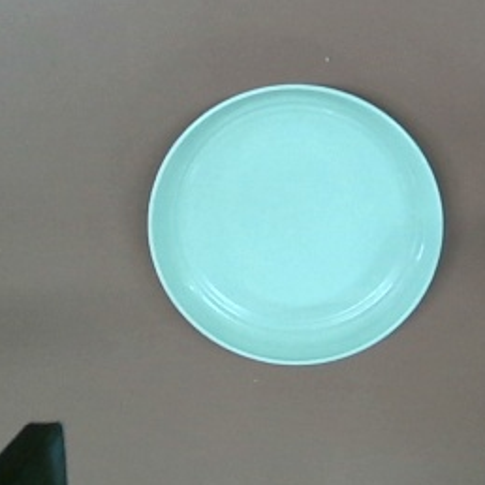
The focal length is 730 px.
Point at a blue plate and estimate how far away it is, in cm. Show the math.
Position in the image: (294, 203)
Edge pixels: (149, 224), (442, 224)
Size in pixels = 442 - 149 = 293 px
Physical size ~ 19.8 cm
Depth = focal length * physical size / size in pixels = 730 * 19.8 / 293 = 49.3 cm
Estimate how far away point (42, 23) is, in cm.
47.7
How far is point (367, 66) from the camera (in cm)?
48.6
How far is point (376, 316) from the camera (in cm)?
51.8
